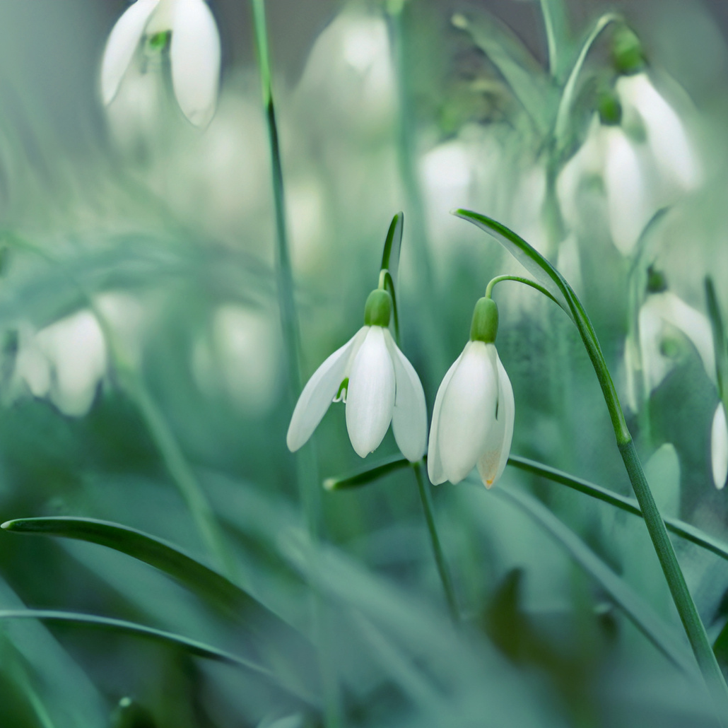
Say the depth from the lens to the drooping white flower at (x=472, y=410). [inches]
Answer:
4.3
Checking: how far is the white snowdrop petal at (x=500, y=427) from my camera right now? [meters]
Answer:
0.113
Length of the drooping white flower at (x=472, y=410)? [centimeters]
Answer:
2.4
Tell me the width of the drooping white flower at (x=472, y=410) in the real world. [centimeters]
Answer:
1.1
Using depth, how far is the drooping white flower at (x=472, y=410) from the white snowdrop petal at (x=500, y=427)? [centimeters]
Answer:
0.6
